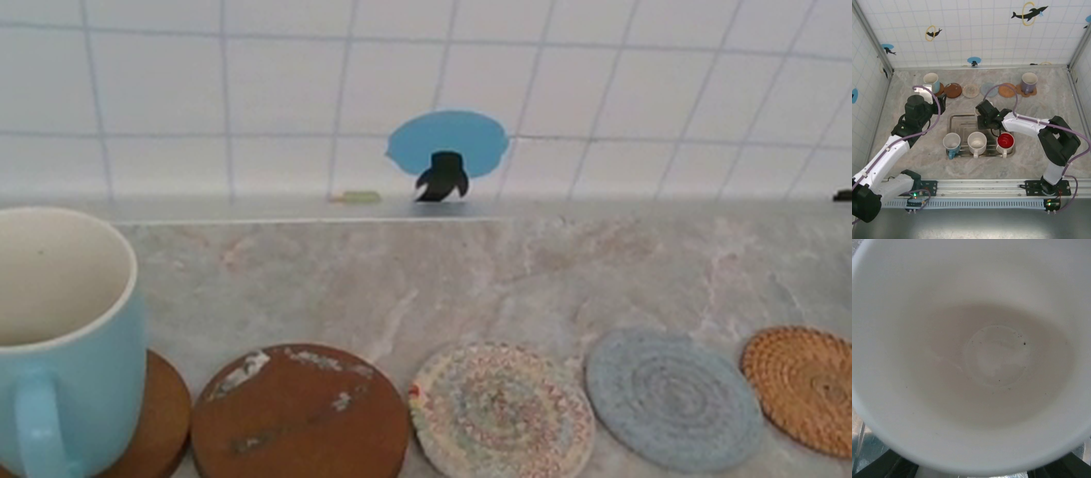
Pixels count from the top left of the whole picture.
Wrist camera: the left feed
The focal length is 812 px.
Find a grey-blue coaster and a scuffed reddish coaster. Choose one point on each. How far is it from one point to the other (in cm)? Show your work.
Grey-blue coaster: at (675, 403), depth ≈ 47.7 cm
Scuffed reddish coaster: at (300, 435), depth ≈ 40.6 cm
Offset in the image plane ≈ 20.7 cm
Depth offset = 47.7 − 40.6 = 7.1 cm
Straight-line distance = √(offset in the image plane² + depth offset²) = √(20.7² + 7.1²) = 21.9 cm
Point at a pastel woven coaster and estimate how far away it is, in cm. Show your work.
Location: (501, 418)
Edge pixels: (413, 421), (593, 421)
Apparent size = 593 − 413 = 180 px
Physical size ≈ 10.1 cm
Distance from the camera = focal length × physical size / apparent size = 812 × 10.1 / 180 = 45.6 cm
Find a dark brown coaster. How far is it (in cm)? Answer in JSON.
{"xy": [156, 423], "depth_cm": 39.6}
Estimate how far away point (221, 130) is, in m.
0.54
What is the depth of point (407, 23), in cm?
51.8
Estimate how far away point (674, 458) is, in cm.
44.8
